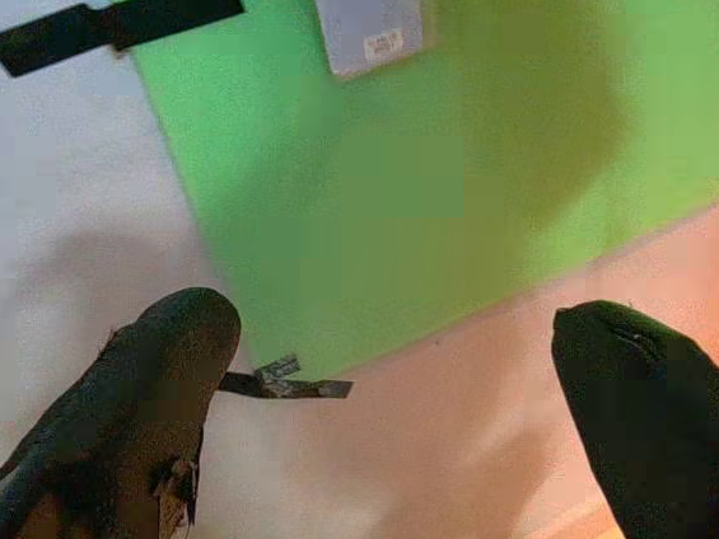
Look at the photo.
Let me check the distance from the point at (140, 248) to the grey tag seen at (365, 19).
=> 6.3 inches or so.
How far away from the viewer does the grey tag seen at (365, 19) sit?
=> Looks like 9.6 inches.
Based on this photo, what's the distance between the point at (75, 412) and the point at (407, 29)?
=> Close to 9.8 inches.
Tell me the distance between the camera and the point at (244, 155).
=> 10.5 inches from the camera.
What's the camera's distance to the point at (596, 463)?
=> Around 3.4 inches.
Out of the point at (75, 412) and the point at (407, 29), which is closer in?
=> the point at (75, 412)
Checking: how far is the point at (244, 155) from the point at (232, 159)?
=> About 0.3 inches.
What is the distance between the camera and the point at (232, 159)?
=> The depth is 10.4 inches.
